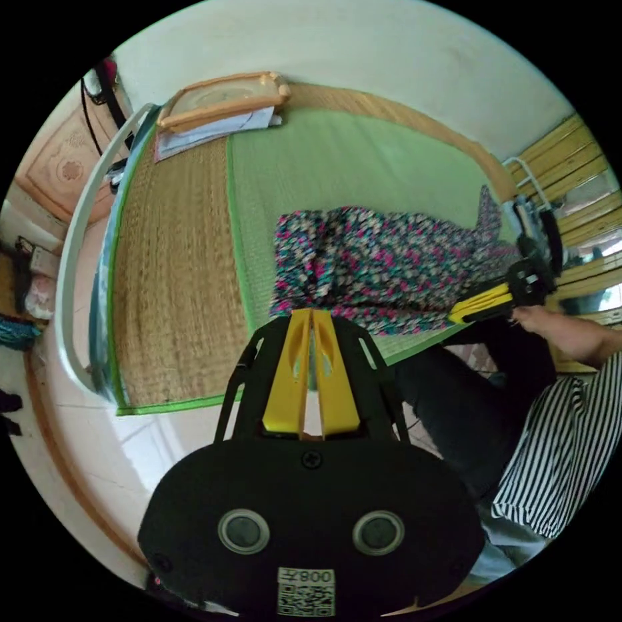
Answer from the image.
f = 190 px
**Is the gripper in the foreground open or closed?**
Closed or nearly closed

**ok so the surface at 381,183 and the surface at 351,447, which one is further away from the camera in this shot**
That's the surface at 381,183.

**The surface at 349,177 is how far from the camera? No need to be exact.**
It's 31 cm away.

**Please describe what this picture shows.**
A fisheye view shows a black gripper with yellow fingers in front of a mat-covered bed with a floral cloth item on it, while a person in a striped top holds a similar gripper on the right.

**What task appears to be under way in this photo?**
Folding or arranging a garment

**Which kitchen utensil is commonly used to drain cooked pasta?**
A colander

